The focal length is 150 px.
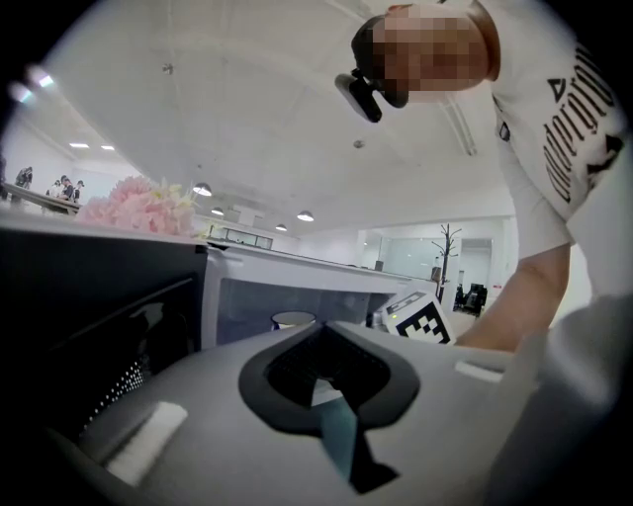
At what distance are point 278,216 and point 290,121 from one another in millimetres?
4331

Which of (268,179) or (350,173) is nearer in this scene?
(350,173)

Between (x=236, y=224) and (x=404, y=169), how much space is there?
21.062 ft

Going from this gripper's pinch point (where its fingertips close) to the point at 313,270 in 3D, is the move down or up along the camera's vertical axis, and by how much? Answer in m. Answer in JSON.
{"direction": "up", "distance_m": 0.032}

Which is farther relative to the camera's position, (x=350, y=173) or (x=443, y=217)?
(x=350, y=173)

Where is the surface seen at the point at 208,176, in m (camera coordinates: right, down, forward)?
(-3.892, -2.663, 4.189)

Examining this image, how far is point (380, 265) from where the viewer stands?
11.683 ft

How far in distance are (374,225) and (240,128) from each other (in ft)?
13.02

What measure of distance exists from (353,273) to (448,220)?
318.2cm

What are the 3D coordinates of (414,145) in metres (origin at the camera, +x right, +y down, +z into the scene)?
(1.915, -2.139, 2.310)

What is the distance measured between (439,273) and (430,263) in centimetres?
193.2

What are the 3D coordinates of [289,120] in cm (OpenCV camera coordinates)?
(-59.9, -264.8, 237.6)

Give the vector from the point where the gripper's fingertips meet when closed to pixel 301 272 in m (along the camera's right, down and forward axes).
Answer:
(-0.029, -0.030, 0.058)

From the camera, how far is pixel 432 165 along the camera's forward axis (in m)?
2.46

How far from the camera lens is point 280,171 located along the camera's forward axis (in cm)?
416.0

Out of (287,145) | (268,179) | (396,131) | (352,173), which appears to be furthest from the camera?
(268,179)

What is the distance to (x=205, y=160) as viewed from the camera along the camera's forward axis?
3.38 metres

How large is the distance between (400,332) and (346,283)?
92 millimetres

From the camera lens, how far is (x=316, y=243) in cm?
603.3

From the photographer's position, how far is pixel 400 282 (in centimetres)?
26.6

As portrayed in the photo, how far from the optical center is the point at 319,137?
108.91 inches

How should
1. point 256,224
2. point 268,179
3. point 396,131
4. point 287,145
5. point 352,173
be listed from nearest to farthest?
point 396,131 < point 287,145 < point 352,173 < point 268,179 < point 256,224

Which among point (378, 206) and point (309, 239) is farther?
point (309, 239)

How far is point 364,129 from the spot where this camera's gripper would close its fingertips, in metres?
3.38

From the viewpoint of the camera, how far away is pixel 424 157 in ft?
8.21

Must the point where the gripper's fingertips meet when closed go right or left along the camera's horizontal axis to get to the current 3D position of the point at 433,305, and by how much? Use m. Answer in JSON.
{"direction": "right", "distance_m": 0.126}

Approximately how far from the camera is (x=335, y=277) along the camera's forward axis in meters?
0.19
